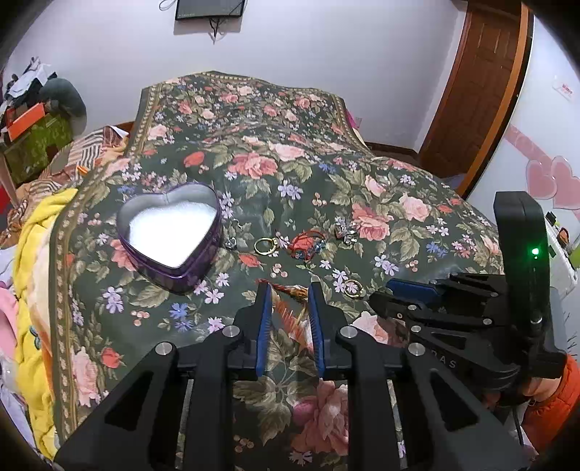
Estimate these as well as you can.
**is pixel (421, 334) more distant from the lens than pixel (274, 73)
Reply YES or NO.**
NO.

**Measure the straight-line distance from pixel (421, 97) to pixel (262, 173). In m, please.**
2.186 metres.

**Depth reading at pixel (421, 97)? In m, please.**
1.551 metres.

**What's the distance to pixel (262, 173) from the camera position? In m, please.**
0.249 metres.

**0.4 metres: is pixel (130, 210) farther than that from the camera? Reply YES or NO.**
NO.

**I'd like the distance from the camera to pixel (207, 198). In m, please.**
0.196 metres.

**Let me know the depth of pixel (208, 114). In m, please.**
0.537 metres.

**How far does pixel (207, 198) sit from pixel (208, 114)? In m, please.**
0.484 metres.

